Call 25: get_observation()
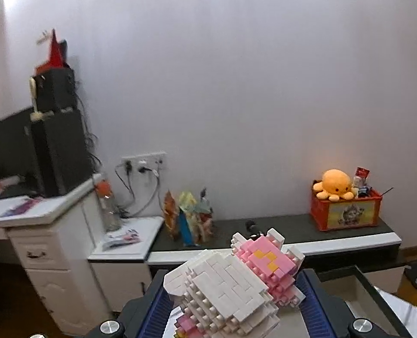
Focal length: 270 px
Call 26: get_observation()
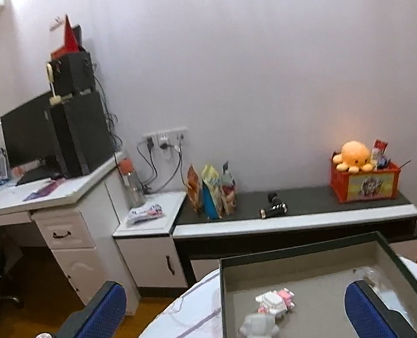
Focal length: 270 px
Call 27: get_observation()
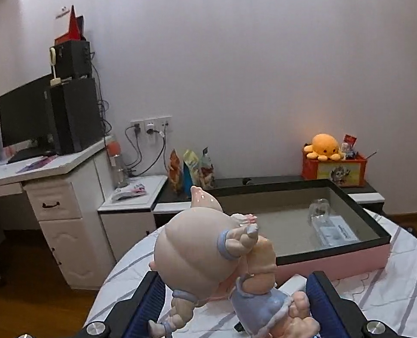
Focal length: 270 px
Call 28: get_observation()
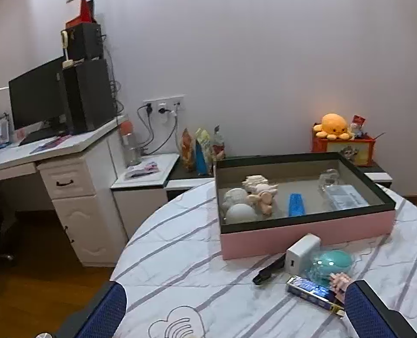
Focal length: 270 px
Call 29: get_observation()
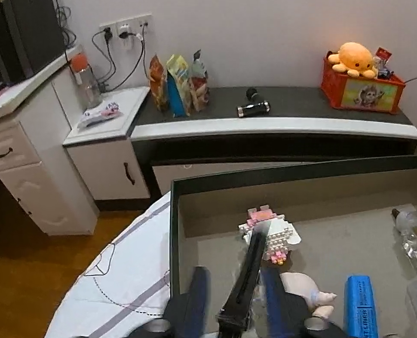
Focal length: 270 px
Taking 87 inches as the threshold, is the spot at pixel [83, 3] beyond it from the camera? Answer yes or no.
no
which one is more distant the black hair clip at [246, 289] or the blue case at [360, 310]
the blue case
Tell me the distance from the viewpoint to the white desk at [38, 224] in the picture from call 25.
34.7 inches
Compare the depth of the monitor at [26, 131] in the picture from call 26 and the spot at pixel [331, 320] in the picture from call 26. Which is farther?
the monitor at [26, 131] in the picture from call 26
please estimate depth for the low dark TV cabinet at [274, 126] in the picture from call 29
35.5 inches
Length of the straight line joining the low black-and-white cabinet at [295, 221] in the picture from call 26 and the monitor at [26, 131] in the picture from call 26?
60.3 inches
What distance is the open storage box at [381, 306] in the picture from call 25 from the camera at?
10.6 inches
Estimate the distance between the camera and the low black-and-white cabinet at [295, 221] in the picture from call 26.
42.1 inches
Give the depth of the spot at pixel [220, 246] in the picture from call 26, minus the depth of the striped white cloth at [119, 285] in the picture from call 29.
36.4 inches
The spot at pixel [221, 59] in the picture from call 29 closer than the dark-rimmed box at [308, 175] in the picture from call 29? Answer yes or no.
no
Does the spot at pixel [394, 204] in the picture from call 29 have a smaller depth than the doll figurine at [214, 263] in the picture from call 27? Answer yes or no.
no
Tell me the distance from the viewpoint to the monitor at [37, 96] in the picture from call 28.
53.6 inches
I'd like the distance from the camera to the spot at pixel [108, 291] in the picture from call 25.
44.5 inches
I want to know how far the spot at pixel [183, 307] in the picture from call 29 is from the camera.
3.3 inches
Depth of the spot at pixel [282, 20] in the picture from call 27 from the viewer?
48.4 inches
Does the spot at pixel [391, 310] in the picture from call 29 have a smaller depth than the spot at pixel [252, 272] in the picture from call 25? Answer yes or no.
no
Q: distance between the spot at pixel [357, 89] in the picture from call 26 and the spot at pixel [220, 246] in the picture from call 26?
40.5 inches
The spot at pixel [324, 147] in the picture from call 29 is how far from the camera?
36.5 inches
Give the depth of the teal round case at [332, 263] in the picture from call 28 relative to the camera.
11.3 inches
